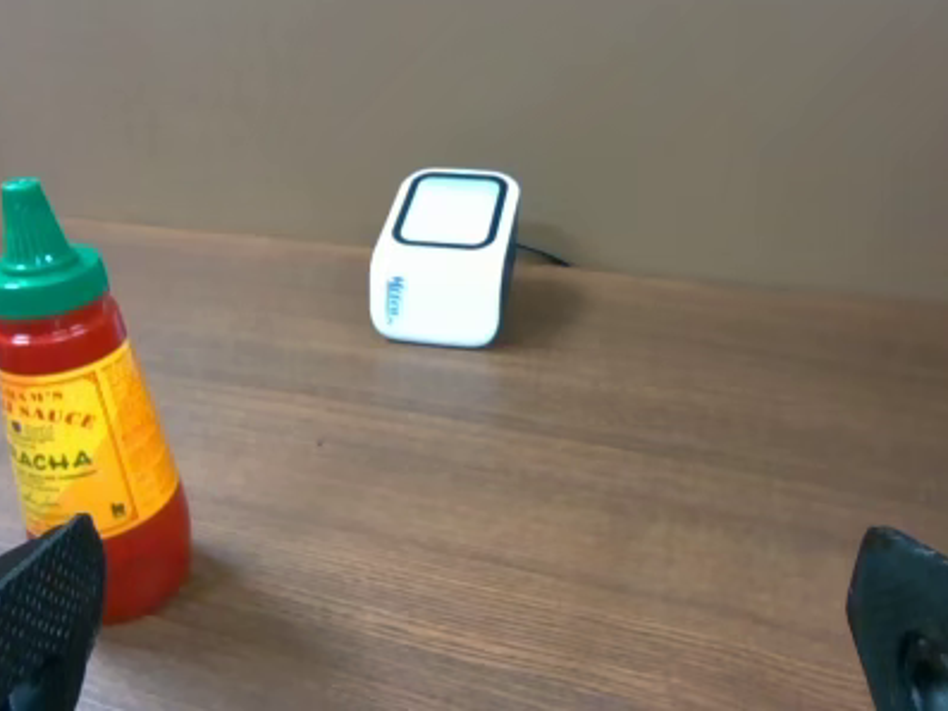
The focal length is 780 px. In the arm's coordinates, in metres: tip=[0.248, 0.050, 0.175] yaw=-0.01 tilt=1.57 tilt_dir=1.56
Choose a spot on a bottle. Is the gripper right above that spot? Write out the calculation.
Bottle: at (94, 464)
Going straight down, the gripper lands: below the image
Error right in the image ≈ -0.143 m
Error up in the image ≈ 0.157 m
Image right, in the arm's axes = (cos(yaw), sin(yaw)) = (cos(-0.01), sin(-0.01)) = (1.000, -0.010)
Image up, in the arm's axes = (-sin(yaw), cos(yaw)) = (0.010, 1.000)
Move = error right × image right + error up × image up = -0.143 × (1.000, -0.010) + 0.157 × (0.010, 1.000) = (-0.141, 0.158) m
New position = tip + move = (0.248, 0.050) + (-0.141, 0.158) = (0.107, 0.208) m
Distance to move = √((-0.141)² + 0.158²) = 0.212 m
Lined up (within 0.02 m)? 0.212 ≥ 0.02, so no
